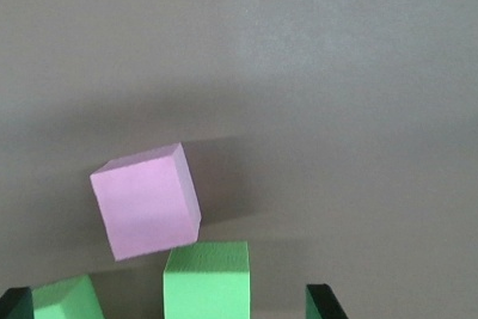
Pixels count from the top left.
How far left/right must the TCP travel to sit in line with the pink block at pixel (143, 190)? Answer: 2.7 cm to the left
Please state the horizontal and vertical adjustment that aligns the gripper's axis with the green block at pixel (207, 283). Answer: 1.6 cm to the right, then 6.9 cm down
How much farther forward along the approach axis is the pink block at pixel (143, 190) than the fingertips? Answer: roughly 15.4 cm
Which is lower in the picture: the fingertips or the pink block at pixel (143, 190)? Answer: the fingertips
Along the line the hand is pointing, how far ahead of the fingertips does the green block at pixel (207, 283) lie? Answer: roughly 15.0 cm
